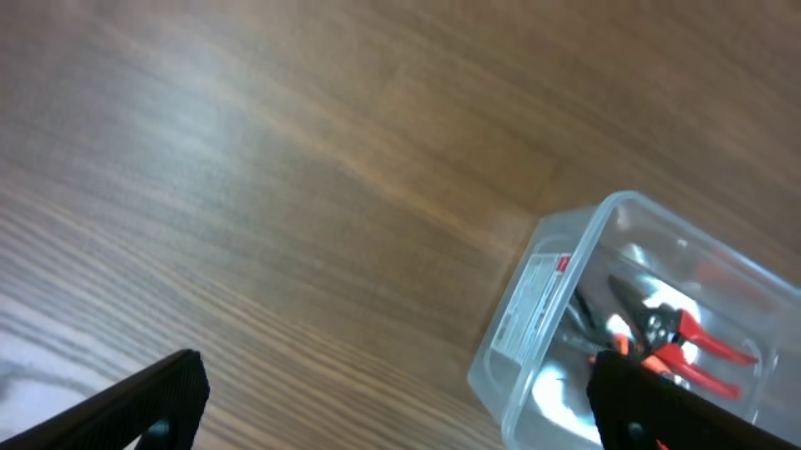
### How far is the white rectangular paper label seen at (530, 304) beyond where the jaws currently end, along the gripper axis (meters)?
Approx. 0.161 m.

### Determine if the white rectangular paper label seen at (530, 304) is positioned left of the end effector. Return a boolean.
false

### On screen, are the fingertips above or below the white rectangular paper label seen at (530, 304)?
Below.

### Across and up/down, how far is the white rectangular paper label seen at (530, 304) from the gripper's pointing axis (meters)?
Right by 0.091 m, then down by 0.102 m.

